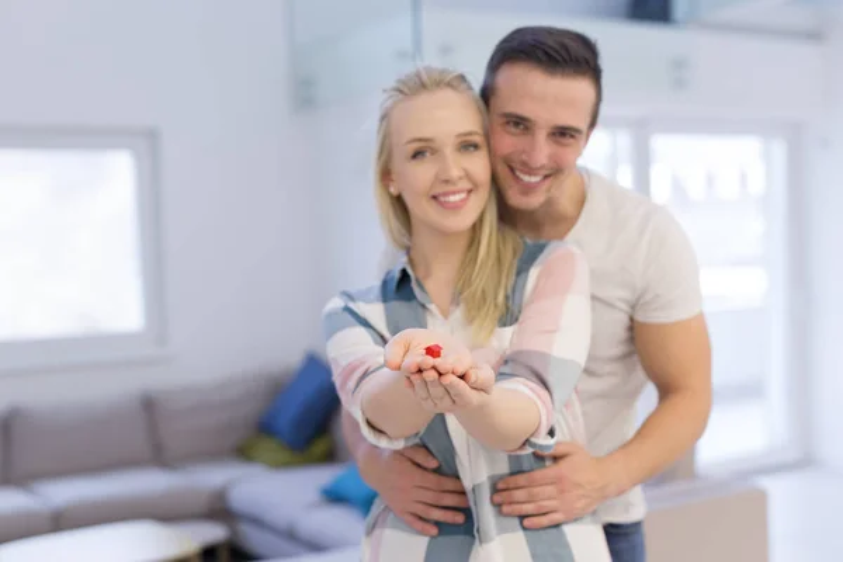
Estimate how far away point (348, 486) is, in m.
4.520
